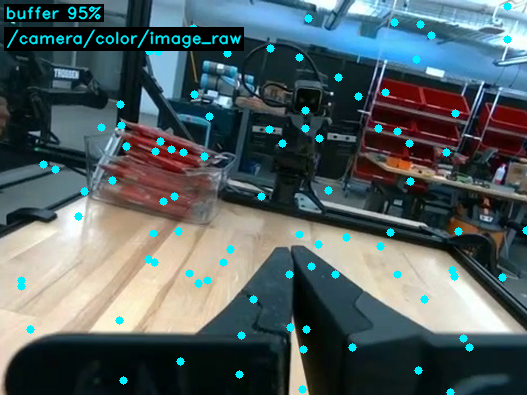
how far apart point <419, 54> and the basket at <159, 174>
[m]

roughly 4.468 metres

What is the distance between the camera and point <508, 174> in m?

roughly 3.042 metres

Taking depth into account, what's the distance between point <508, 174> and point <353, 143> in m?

roughly 3.120 metres

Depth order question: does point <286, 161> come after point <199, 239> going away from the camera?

yes

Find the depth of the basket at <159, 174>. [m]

roughly 0.604 metres

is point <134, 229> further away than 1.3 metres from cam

no

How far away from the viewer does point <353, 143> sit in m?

roughly 0.590 metres

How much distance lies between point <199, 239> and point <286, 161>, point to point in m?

roughly 0.271 metres

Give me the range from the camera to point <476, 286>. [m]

roughly 0.615 metres

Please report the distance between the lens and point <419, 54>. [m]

roughly 4.233 metres

